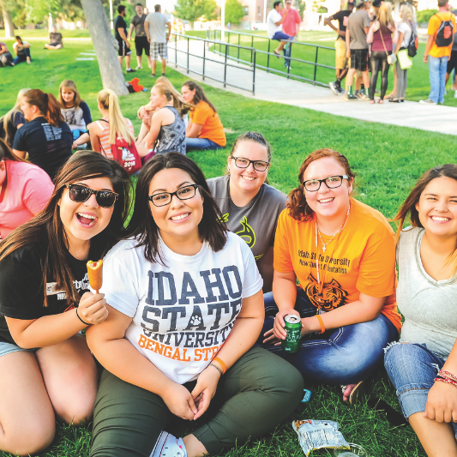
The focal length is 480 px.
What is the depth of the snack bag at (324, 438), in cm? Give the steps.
Opposite edges: (299, 444), (349, 444)
Physical size ≈ 25.7 cm
Size in pixels = 349 − 299 = 50 px
Depth = focal length × physical size / size in pixels = 480 × 25.7 / 50 = 246.7 cm
